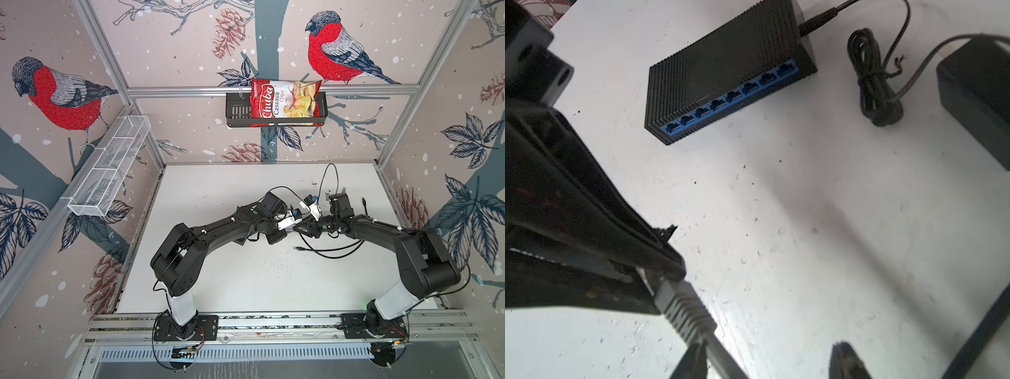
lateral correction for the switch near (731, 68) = 0.024 meters to the left
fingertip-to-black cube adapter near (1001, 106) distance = 0.132 meters
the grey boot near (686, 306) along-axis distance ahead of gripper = 0.021 meters
